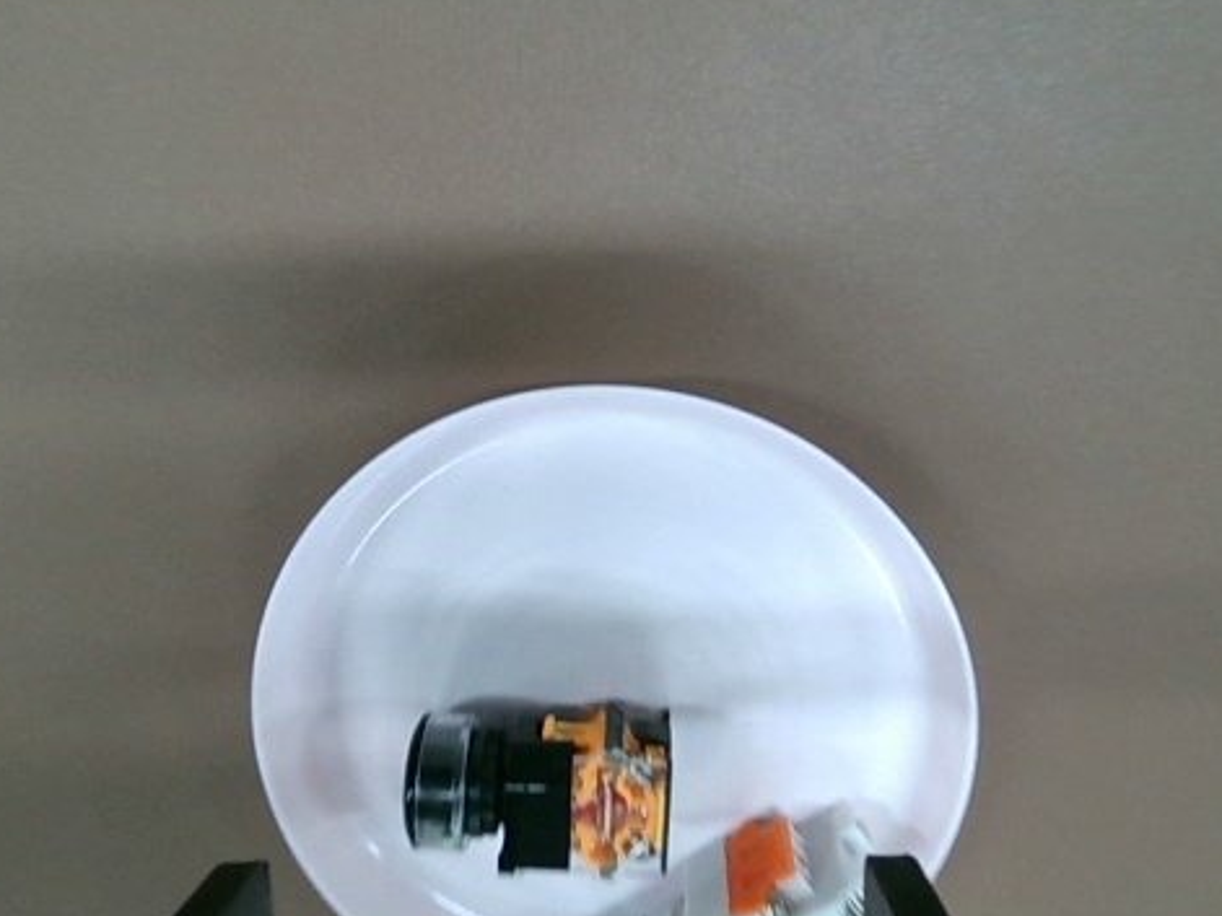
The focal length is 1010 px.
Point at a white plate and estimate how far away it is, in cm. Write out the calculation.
Position in the image: (585, 543)
Edges: (292, 846), (910, 532)
Size in pixels = √((910 − 292)² + (846 − 532)²) = 693 px
True size ≈ 18.2 cm
Distance = focal length × true size / size in pixels = 1010 × 18.2 / 693 = 26.5 cm
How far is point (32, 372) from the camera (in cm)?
25.4
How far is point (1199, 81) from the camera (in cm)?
22.1
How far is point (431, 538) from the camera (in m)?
0.260
